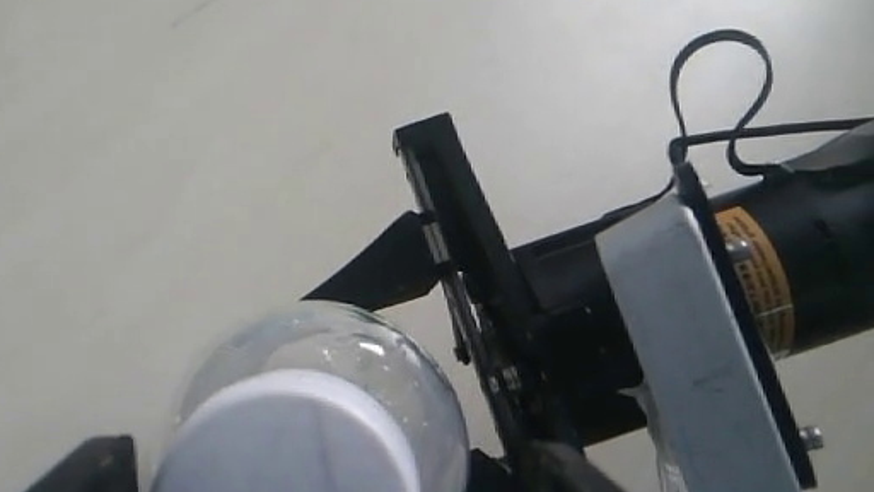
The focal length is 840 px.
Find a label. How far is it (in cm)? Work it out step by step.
Pixel: (763, 277)
Edges: (736, 207), (790, 348)
Size in the image = sqrt((790 - 736)**2 + (348 - 207)**2) = 151 px
Physical size ~ 4.2 cm
Depth = focal length * physical size / size in the image = 840 * 4.2 / 151 = 23.4 cm
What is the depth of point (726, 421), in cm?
18.1
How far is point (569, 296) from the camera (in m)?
0.220
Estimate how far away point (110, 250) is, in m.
0.348
